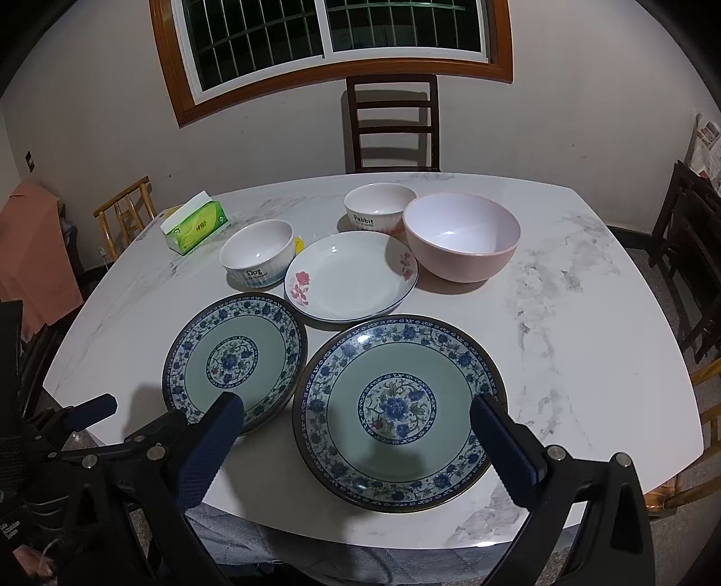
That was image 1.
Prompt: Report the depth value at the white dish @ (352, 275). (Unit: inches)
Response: The white dish @ (352, 275) sits about 15.0 in away.

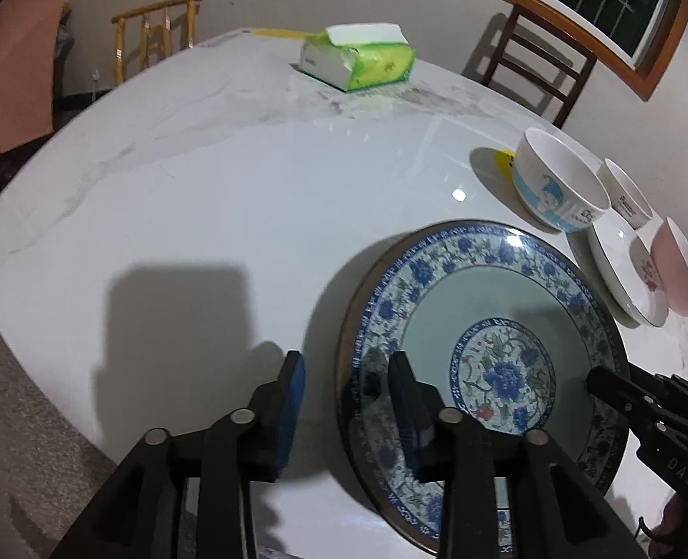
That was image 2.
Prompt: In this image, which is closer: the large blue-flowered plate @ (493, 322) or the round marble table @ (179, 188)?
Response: It's the large blue-flowered plate.

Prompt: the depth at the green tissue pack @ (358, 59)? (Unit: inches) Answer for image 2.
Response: It's roughly 10.9 in from the lens.

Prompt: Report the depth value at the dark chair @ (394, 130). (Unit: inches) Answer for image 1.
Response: The depth is 35.4 in.

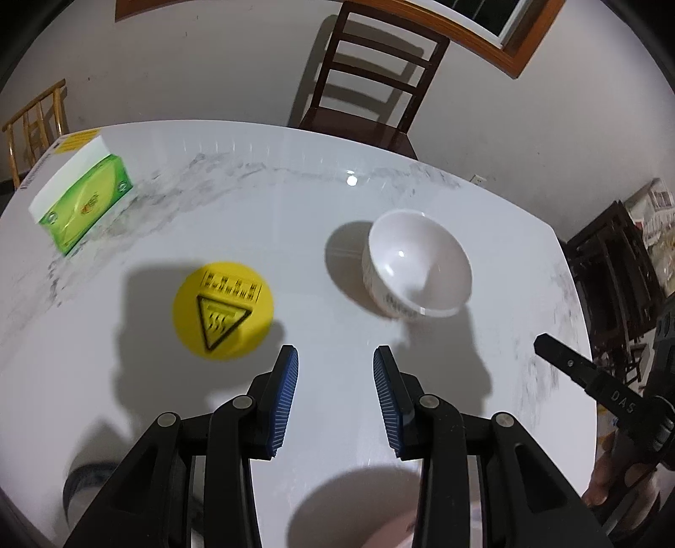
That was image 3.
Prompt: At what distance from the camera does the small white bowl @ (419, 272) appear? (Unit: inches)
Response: I'd estimate 11.7 in.

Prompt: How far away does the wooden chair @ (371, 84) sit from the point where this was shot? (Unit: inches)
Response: The depth is 28.4 in.

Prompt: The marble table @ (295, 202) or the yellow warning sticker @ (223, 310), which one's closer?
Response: Should be the yellow warning sticker.

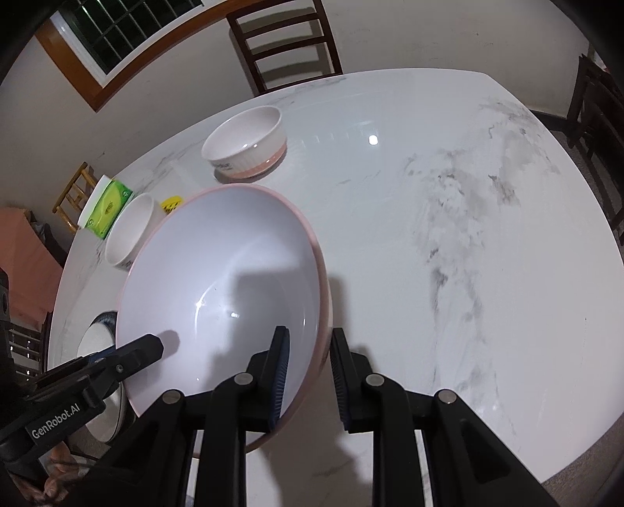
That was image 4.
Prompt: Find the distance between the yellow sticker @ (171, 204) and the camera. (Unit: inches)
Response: Somewhere near 13.4 in.

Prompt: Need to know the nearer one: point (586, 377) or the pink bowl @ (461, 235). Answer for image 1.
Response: Point (586, 377) is the nearer one.

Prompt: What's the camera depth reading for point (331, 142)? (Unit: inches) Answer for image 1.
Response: Somewhere near 41.4 in.

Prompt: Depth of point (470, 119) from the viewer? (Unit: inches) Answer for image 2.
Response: Point (470, 119) sits about 13.3 in away.

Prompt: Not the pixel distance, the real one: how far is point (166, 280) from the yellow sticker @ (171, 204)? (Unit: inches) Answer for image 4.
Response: I'd say 9.8 in.

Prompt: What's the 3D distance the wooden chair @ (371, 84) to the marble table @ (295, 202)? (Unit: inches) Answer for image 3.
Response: I'd say 30.6 in.

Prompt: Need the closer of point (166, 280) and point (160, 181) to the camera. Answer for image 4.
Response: Point (166, 280), I think.

